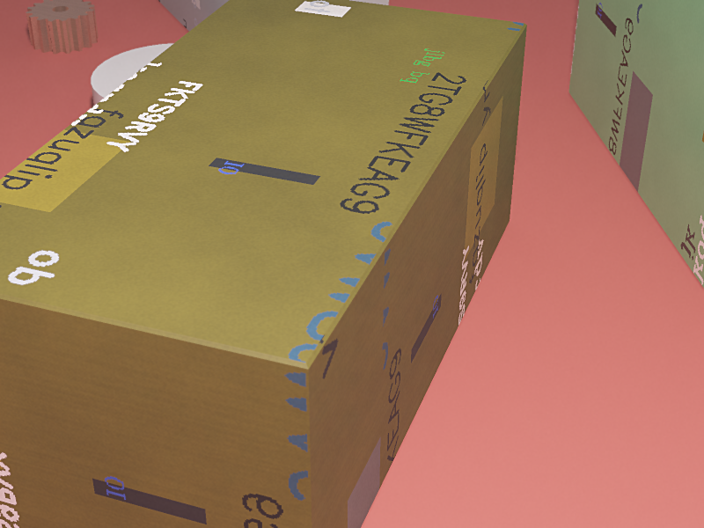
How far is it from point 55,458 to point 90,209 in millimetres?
59

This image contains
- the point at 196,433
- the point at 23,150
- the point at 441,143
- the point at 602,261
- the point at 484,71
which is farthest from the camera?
the point at 23,150

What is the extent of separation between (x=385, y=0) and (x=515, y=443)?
248 mm

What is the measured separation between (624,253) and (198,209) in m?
0.183

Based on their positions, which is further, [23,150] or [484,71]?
[23,150]

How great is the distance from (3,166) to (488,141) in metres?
0.205

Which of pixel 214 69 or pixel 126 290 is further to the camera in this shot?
pixel 214 69

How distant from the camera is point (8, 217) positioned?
27.6cm

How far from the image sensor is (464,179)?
334mm

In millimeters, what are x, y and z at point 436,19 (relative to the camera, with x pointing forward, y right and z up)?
(384, 28, 80)

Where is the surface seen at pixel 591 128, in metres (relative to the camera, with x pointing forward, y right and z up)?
(0.489, 0.101, 0.057)

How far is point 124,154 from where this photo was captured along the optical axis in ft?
0.994

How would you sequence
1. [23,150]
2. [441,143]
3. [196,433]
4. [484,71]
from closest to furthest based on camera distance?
[196,433], [441,143], [484,71], [23,150]

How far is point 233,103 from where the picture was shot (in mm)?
329

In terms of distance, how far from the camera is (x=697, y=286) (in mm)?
389

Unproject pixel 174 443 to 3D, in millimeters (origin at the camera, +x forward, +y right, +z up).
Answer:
(254, -39, -39)

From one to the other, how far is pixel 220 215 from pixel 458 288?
0.104 m

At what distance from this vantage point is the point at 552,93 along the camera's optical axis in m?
0.517

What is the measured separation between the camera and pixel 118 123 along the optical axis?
0.318 metres

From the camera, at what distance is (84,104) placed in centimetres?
50.6

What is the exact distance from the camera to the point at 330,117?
0.322 m

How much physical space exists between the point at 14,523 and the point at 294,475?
86mm

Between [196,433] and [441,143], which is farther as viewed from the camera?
[441,143]
